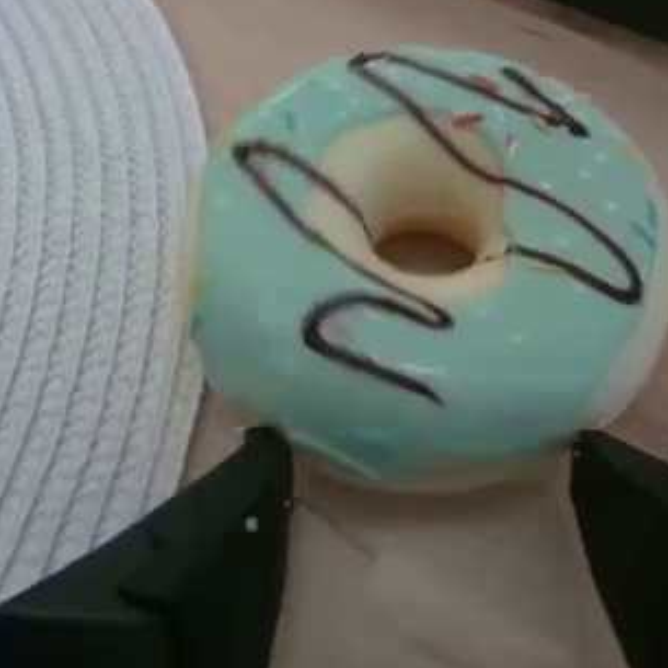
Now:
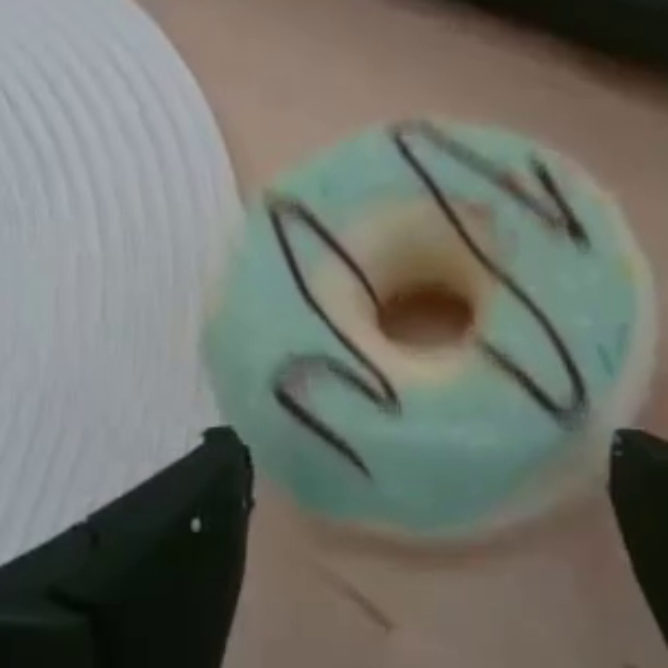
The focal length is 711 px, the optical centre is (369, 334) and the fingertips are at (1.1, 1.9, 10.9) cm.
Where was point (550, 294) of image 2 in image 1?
[568, 186]
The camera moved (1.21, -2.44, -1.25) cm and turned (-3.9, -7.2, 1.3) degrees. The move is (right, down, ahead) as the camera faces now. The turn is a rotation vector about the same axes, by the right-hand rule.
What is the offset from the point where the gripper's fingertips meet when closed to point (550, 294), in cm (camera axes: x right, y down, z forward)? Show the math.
In image 1: (568, 186)
Lens distortion: small
Corrected for the turn = (568, 186) rotated by (3.9, 7.2, -1.3) degrees = (669, 121)
Disparity in y = 121 - 294 = -173 px
Pixels from centre = 121 - 334 = -213 px
Depth = (focal length · move down - pixels from centre · move ahead) / disparity = (711 · (-2.44) - (-213) · (-1.25)) / (-173) = (-1734.84 - 266.25) / (-173) = -2001.09 / (-173) = 11.6 cm
Right of the camera = (x - centre x) · depth / focal length = (550 - 369) · 11.6 / 711 = 3.0 cm
Down from the camera = (y - centre y) · depth / focal length = (294 - 334) · 11.6 / 711 = -0.7 cm
Offset = (right, down, depth) - fingertips = (3.0, -0.7, 11.6) - (1.1, 1.9, 10.9) = (1.9, -2.6, 0.7) cm
Between the fingers? no
